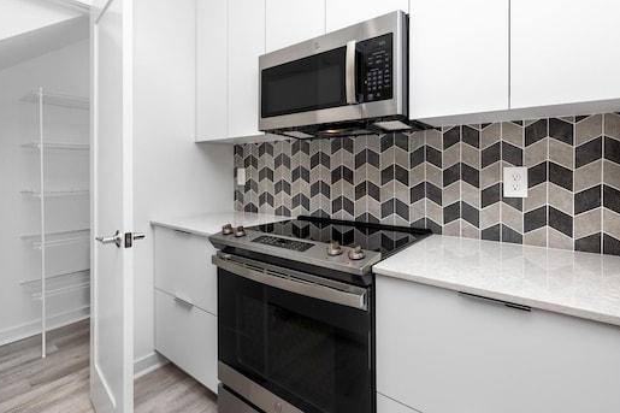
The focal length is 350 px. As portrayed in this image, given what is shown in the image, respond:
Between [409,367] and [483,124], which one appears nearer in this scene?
[409,367]

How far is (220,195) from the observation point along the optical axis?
2.43m

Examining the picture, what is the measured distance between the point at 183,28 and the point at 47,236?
1.86m

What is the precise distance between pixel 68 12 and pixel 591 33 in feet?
7.18

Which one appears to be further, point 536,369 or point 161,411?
point 161,411

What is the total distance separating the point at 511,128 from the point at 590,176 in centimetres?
31

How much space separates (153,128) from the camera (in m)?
2.03

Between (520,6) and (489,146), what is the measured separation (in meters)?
0.55

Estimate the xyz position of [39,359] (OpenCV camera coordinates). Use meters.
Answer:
(-1.73, 0.97, 2.19)

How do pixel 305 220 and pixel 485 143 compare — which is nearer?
pixel 485 143

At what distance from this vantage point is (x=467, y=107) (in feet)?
3.98

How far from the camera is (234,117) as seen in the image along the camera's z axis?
6.38ft

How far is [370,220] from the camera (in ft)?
5.99

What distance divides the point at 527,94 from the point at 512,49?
15 centimetres

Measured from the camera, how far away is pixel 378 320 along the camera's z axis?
44.7 inches

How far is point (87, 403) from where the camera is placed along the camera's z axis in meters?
1.79

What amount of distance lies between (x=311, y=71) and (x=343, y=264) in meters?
0.85

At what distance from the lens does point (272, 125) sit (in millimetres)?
1621

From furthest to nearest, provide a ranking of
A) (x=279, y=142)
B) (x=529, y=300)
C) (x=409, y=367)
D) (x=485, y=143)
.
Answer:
(x=279, y=142) → (x=485, y=143) → (x=409, y=367) → (x=529, y=300)

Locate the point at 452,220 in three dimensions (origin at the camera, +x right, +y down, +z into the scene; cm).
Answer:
(62, 6, 159)

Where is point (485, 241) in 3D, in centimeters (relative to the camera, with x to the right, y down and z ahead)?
(72, 14, 150)

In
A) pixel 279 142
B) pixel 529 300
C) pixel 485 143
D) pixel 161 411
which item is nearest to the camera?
pixel 529 300

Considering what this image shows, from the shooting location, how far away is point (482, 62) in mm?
1170
